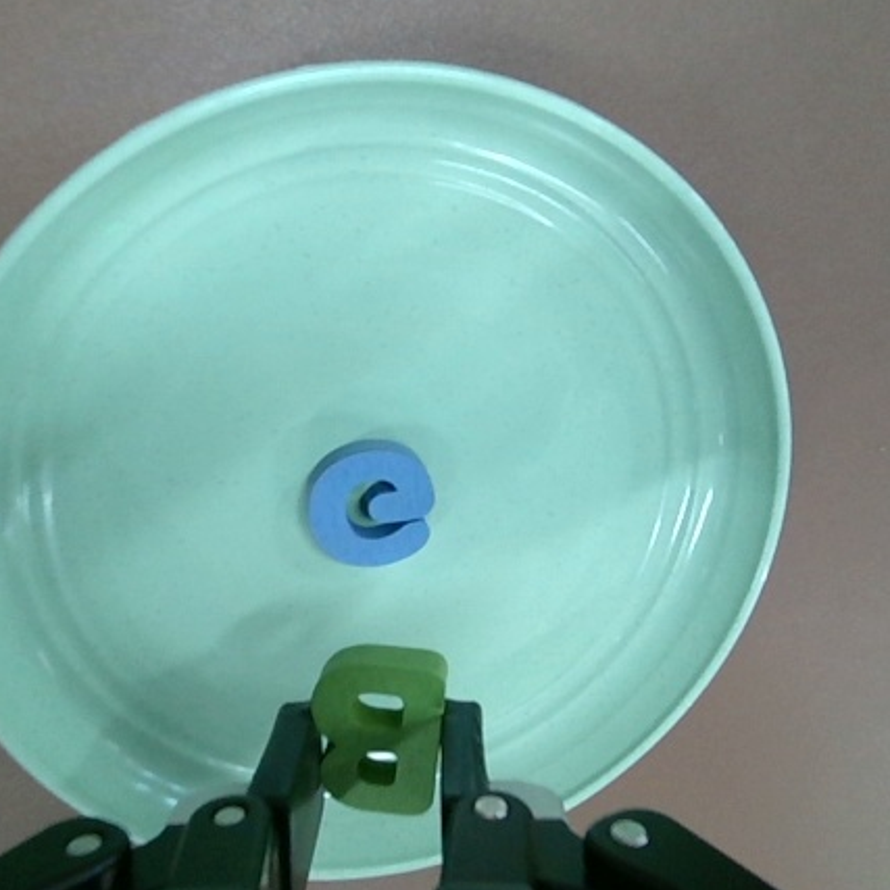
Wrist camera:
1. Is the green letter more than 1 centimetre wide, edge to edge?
Yes
